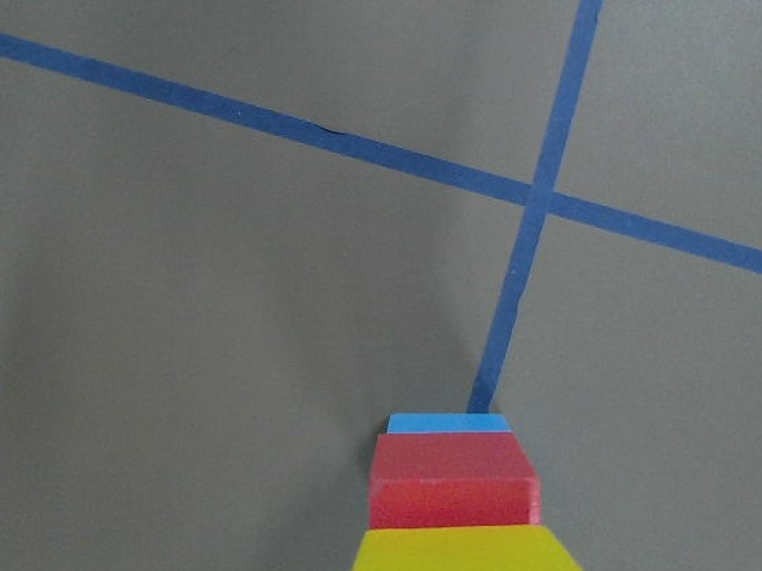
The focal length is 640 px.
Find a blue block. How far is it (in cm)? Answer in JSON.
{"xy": [404, 423], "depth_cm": 26.8}
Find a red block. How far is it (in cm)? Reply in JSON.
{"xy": [462, 478], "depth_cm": 19.8}
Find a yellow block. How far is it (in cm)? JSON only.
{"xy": [477, 563], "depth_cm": 16.2}
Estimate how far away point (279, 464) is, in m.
0.280
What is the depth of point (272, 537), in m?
0.280
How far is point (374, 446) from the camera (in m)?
0.280
